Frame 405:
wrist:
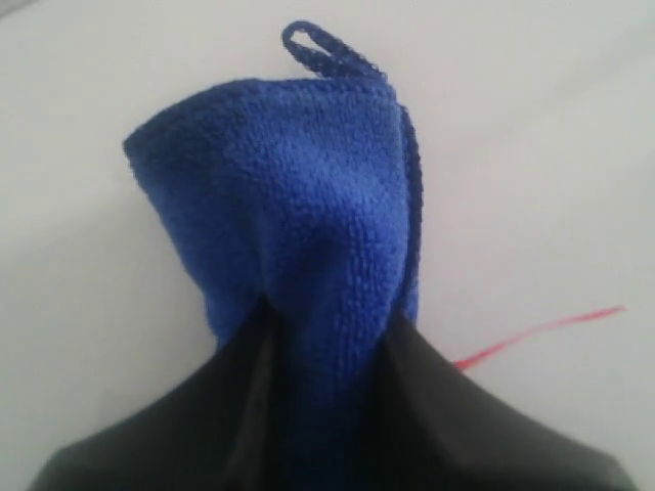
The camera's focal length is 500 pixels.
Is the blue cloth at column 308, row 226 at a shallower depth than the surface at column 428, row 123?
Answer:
Yes.
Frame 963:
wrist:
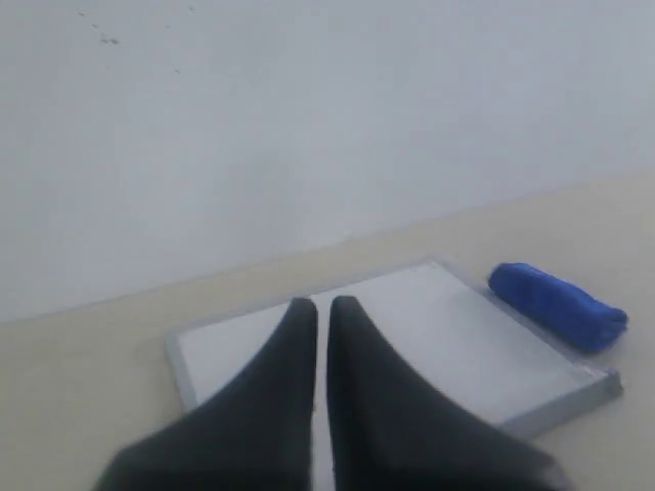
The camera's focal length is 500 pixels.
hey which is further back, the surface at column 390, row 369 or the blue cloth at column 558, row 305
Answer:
The blue cloth at column 558, row 305.
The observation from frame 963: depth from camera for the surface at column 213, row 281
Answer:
713 millimeters.
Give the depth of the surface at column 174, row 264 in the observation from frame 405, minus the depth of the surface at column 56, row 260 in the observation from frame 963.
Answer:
-487 millimeters.
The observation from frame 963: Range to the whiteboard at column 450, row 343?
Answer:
575 millimeters.
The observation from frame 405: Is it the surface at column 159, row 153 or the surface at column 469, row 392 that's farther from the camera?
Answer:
The surface at column 159, row 153.
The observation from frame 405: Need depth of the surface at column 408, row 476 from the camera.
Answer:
72 millimeters.
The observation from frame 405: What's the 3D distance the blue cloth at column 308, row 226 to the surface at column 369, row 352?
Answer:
27 millimeters.
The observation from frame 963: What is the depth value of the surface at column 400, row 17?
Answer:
681 millimeters.
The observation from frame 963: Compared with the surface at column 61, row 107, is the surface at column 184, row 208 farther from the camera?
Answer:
Yes.
